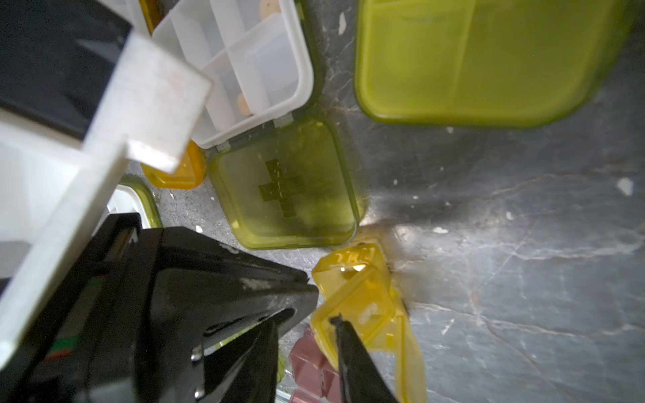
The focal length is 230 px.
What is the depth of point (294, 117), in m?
0.12
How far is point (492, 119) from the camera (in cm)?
7.6
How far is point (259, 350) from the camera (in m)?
0.07
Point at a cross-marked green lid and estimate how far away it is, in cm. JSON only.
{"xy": [281, 179], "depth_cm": 14.6}
